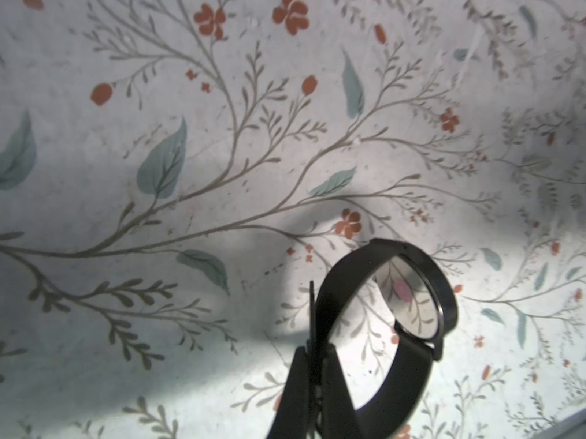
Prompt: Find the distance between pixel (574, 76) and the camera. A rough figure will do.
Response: Around 17 centimeters.

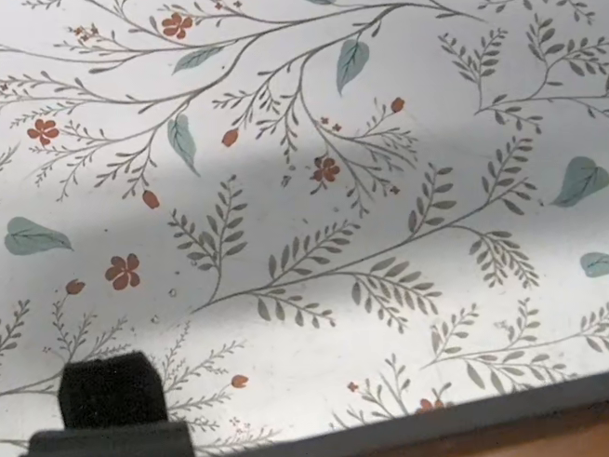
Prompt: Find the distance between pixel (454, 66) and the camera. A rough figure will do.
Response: Around 36 centimeters.

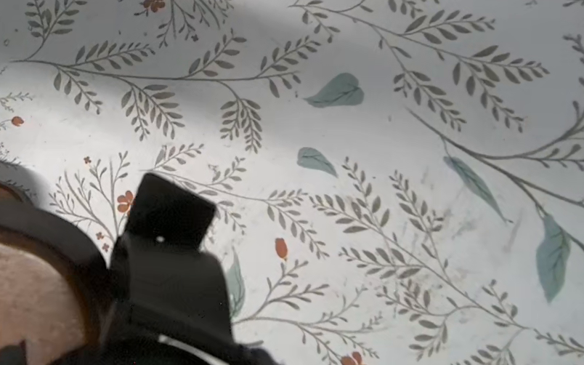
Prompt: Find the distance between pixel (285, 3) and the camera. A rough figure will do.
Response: Around 29 centimeters.

